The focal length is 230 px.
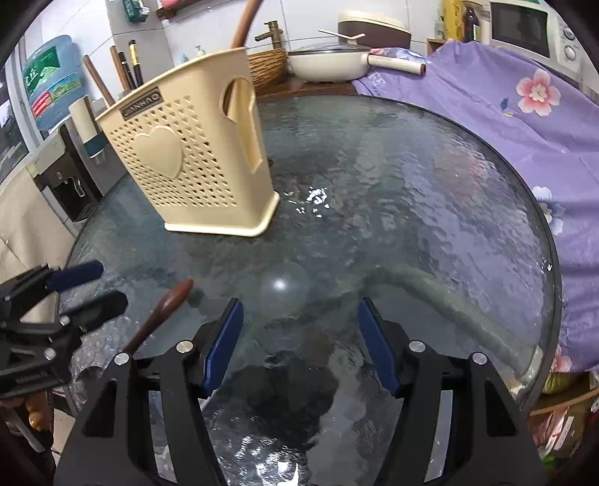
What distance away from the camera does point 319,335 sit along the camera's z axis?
0.472ft

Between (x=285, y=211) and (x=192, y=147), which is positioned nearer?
(x=192, y=147)

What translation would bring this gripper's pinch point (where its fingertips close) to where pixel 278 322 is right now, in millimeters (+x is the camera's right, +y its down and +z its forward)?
(-16, 20, 25)

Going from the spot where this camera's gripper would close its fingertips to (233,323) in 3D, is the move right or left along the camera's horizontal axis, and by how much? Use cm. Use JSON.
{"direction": "left", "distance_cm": 3.2}

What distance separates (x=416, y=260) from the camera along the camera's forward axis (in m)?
0.168

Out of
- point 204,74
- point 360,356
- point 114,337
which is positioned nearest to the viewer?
point 204,74

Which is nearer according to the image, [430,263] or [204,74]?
[204,74]

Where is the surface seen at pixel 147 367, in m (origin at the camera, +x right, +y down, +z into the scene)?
(-0.056, 0.047, 0.062)

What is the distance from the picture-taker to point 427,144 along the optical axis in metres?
0.287

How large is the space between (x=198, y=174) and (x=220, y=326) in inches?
4.91

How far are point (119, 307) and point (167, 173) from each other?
114 mm

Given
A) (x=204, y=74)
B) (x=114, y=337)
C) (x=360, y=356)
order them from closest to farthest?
(x=204, y=74)
(x=360, y=356)
(x=114, y=337)

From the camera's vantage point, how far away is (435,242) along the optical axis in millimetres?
176

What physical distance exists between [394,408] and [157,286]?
221mm

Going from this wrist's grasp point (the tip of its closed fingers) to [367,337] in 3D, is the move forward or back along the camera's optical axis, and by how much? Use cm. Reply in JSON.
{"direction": "back", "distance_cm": 3.1}

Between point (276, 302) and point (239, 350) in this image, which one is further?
point (276, 302)

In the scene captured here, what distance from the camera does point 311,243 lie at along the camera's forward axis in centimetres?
19.7

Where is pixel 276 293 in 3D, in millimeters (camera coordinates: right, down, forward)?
(-17, 38, 170)

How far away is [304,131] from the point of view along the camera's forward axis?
35.5cm

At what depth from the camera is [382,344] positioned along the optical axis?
0.257ft

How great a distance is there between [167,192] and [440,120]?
472 millimetres

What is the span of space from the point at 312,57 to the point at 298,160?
0.494 m

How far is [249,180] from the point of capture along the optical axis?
0.572 ft

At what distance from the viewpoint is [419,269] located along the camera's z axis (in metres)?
0.163

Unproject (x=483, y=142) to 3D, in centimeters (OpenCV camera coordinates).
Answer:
(32.3, -17.5, 28.0)

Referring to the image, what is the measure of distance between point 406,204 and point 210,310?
0.203 metres

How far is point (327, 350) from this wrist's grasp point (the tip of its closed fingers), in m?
0.038
